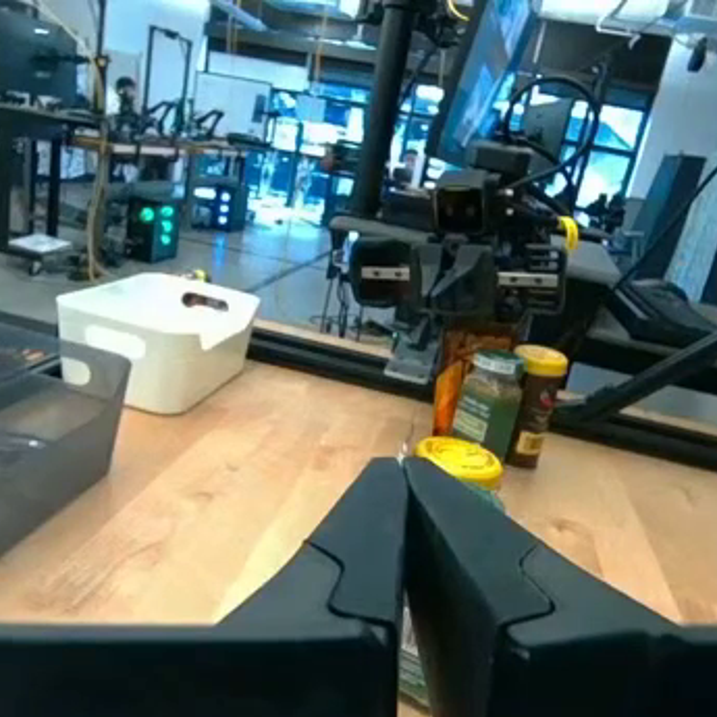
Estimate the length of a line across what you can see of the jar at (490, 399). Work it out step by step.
Actual size ≈ 5.1 cm
Endpoints: (463, 392), (519, 407)
Size in the image = √((519 − 463)² + (407 − 392)²) = 58 px
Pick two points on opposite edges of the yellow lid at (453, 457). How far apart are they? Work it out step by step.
Actual size ≈ 4.5 cm
Endpoints: (419, 446), (502, 473)
Size in the image = √((502 − 419)² + (473 − 446)²) = 87 px
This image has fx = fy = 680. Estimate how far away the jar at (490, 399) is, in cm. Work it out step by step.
Depth = focal length × actual size ÷ size in the image = 680 × 5.1 ÷ 58 = 59.8 cm
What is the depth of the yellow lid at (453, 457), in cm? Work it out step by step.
Depth = focal length × actual size ÷ size in the image = 680 × 4.5 ÷ 87 = 35.2 cm
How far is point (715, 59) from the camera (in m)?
4.530
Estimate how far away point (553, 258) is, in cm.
55.3
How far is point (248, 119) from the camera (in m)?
5.018
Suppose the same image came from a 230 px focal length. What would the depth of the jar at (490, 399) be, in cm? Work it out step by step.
Depth = focal length × actual size ÷ size in the image = 230 × 5.1 ÷ 58 = 20.2 cm
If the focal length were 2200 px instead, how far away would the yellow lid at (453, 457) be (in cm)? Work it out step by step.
Depth = focal length × actual size ÷ size in the image = 2200 × 4.5 ÷ 87 = 113.8 cm
